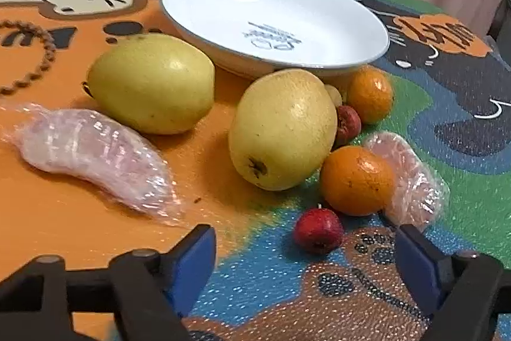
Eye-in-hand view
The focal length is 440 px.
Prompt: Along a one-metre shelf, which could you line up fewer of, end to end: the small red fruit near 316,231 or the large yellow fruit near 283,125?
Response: The large yellow fruit

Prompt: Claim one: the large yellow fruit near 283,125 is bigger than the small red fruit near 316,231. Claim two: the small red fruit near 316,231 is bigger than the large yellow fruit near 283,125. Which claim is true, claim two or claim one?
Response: Claim one

